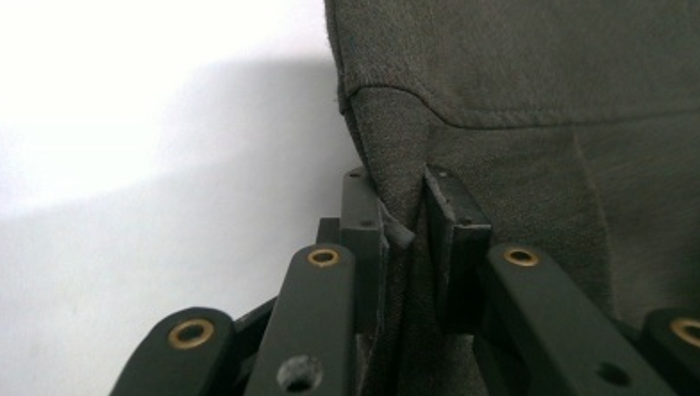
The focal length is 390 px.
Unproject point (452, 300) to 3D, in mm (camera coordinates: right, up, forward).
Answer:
(22, -22, 82)

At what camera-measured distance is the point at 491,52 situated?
0.163 m

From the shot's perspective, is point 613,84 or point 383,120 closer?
point 383,120

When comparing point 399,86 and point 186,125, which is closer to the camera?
point 399,86

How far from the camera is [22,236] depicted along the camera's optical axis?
0.141 m

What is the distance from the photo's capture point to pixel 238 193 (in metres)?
0.176

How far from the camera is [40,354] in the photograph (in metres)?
0.129

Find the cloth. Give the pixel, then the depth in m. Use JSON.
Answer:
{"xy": [408, 220], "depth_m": 0.098}

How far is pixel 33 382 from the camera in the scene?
0.411 ft

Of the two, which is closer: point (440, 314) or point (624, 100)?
point (440, 314)

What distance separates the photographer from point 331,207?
189 mm

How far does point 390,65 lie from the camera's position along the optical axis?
112 mm

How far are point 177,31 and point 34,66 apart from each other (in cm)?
6.5

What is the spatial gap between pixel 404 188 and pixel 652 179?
168 mm

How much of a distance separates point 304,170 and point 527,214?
10.3cm

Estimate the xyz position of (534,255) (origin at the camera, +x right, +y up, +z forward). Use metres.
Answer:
(0.036, -0.011, 0.075)

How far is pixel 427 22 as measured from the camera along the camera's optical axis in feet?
0.453

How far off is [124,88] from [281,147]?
2.98 inches
